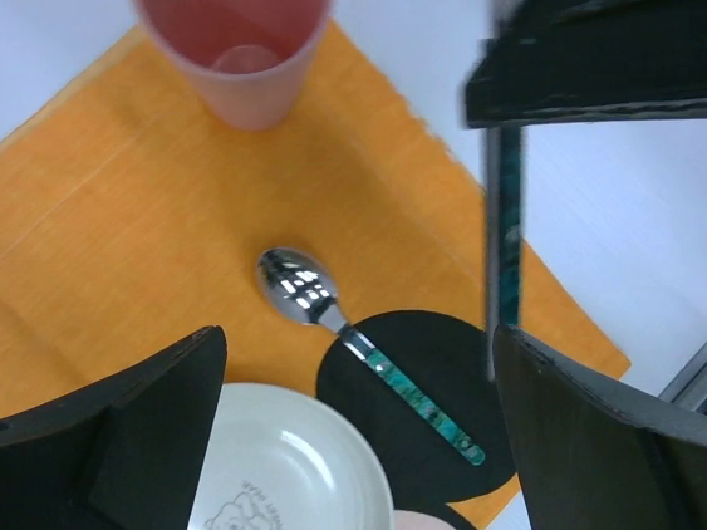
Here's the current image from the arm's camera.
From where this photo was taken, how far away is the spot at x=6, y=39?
approximately 0.314 metres
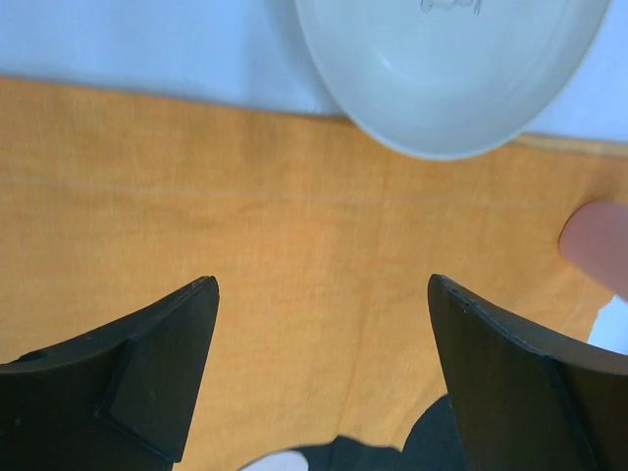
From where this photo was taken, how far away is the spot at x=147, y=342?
approximately 0.091 metres
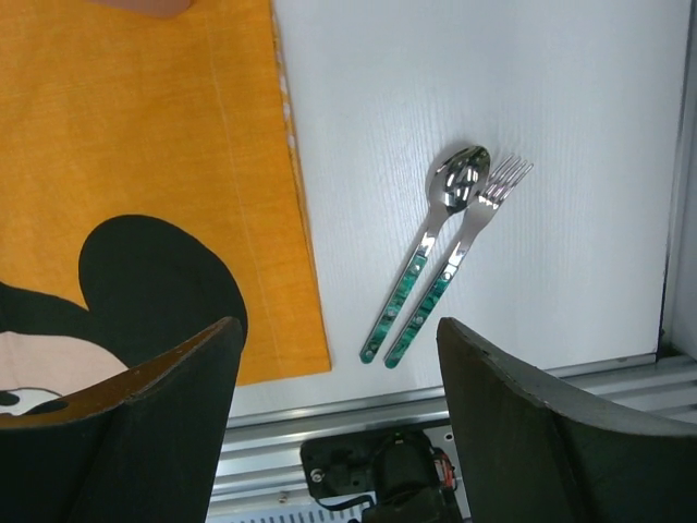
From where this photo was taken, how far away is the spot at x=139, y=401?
approximately 0.077 metres
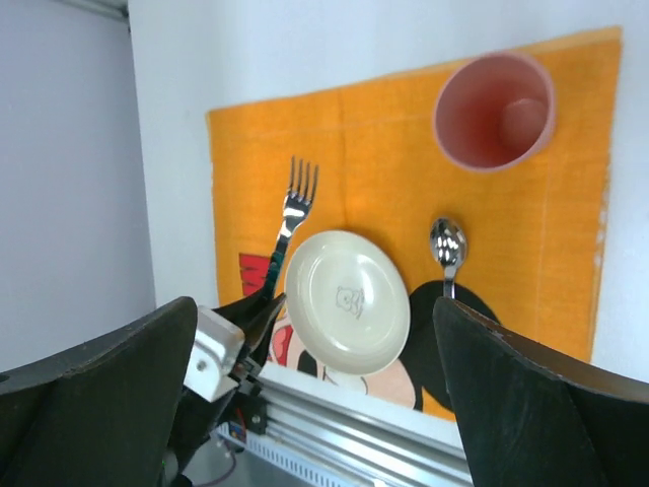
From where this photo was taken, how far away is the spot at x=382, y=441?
approximately 0.554 metres
